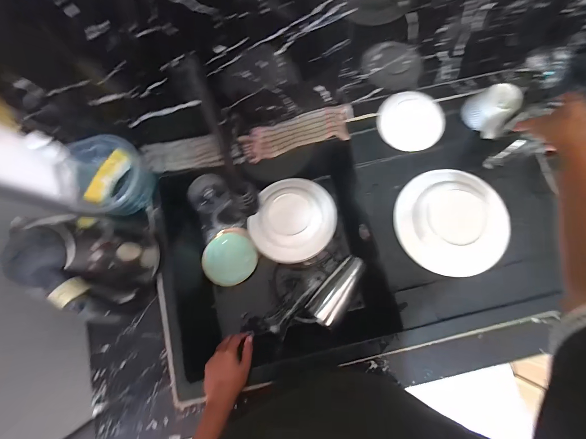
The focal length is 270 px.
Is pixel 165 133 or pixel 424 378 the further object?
pixel 165 133

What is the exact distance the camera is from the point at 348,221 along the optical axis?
2.273 feet

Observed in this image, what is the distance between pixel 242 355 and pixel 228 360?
1.08 inches

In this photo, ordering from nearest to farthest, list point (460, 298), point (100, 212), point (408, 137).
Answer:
point (100, 212) < point (460, 298) < point (408, 137)

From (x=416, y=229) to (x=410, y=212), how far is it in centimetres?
3.7

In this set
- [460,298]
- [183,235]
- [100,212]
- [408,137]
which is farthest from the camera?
[183,235]

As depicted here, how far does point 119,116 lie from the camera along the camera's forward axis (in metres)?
0.519

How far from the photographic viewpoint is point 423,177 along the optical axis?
0.595 metres

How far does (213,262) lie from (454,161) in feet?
2.214

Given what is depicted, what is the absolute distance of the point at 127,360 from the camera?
21.02 inches

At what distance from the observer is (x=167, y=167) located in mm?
599

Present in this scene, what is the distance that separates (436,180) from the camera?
0.578m

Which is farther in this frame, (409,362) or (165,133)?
(165,133)

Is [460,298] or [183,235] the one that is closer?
[460,298]

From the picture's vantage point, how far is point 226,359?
50.9cm

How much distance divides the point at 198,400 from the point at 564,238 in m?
0.641

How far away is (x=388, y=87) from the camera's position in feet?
2.024

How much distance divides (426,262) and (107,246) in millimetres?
622

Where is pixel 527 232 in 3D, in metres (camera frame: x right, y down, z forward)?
(0.475, 0.027, 0.542)

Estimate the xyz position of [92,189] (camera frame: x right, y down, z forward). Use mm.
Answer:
(-360, -55, 481)

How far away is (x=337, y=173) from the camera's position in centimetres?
70.7

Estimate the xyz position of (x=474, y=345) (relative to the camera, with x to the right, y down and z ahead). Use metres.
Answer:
(0.336, 0.233, 0.495)

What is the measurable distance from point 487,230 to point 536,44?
413 mm
